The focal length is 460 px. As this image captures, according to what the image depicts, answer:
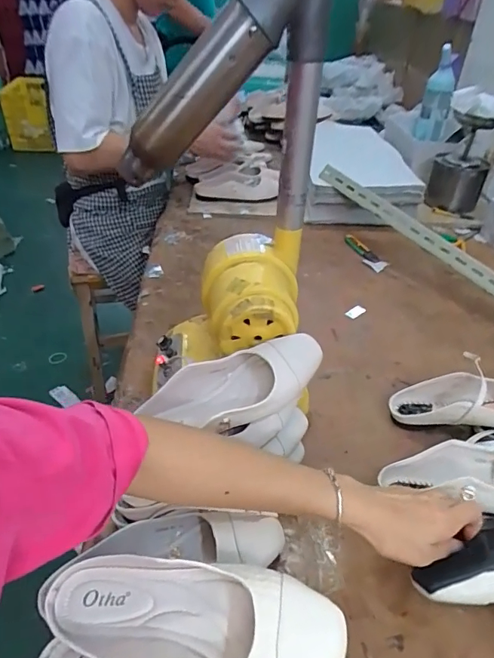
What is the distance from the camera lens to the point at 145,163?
49.6 centimetres

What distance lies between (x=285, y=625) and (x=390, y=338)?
0.548 meters

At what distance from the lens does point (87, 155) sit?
1.054 meters

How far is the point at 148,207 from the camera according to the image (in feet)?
4.112

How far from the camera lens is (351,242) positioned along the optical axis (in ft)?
3.448

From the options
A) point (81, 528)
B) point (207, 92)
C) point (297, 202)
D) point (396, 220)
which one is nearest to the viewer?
point (81, 528)

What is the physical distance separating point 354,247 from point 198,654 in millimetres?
876

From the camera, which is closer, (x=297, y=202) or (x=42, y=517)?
(x=42, y=517)

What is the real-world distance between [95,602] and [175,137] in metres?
0.444

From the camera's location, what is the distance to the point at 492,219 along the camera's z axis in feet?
3.609

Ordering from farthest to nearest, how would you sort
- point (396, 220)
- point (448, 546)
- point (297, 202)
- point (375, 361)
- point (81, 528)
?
point (396, 220) > point (375, 361) > point (297, 202) > point (448, 546) > point (81, 528)

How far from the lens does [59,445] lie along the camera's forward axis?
280 millimetres

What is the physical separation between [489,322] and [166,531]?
680 mm

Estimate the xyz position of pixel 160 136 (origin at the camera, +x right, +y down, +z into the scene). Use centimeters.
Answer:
(-8.9, -19.5, 48.2)

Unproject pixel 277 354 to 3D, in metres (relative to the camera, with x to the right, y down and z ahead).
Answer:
(0.035, 0.029, 0.509)

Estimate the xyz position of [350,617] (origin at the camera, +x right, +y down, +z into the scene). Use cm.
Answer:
(10.0, 27.9, 42.2)

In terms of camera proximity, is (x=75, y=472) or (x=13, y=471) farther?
(x=75, y=472)

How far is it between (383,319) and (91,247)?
31.75 inches

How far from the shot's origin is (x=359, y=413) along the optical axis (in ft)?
2.118

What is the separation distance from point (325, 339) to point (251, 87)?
4.403 ft

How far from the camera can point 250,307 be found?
0.513m

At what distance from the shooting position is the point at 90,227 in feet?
4.040

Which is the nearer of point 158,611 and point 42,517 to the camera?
point 42,517
